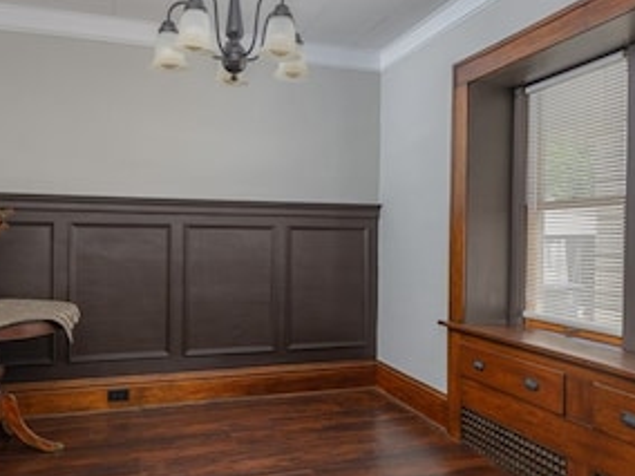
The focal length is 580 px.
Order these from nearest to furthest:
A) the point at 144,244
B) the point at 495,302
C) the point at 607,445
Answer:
the point at 607,445 → the point at 495,302 → the point at 144,244

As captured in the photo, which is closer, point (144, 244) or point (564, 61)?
point (564, 61)

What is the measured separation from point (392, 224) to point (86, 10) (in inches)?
105

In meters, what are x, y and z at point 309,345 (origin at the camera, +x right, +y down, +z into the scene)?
(-0.06, 0.85, 4.58)

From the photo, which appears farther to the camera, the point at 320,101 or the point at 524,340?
the point at 320,101

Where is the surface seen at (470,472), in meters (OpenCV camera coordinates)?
(0.81, 1.24, 3.04)

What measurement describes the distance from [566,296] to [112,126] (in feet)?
10.5

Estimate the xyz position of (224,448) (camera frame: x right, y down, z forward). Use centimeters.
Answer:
(-53, 122, 335)

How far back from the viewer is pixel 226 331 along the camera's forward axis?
4.39 meters

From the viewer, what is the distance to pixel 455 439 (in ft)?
11.5

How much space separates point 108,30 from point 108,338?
2.18m

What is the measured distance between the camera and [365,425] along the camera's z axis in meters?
3.77

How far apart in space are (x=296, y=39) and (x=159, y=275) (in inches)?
99.4

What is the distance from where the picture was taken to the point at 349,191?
4731 millimetres

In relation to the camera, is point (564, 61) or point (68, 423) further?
point (68, 423)

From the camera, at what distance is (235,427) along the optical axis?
12.1ft

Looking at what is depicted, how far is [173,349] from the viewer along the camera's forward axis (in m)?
4.26

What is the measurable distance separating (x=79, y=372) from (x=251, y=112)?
7.41ft

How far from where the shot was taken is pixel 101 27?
4104 mm

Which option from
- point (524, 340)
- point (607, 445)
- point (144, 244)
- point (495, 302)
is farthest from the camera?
point (144, 244)

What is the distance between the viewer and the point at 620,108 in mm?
2895

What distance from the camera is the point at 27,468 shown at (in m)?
3.05

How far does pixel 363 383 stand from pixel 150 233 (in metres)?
2.04
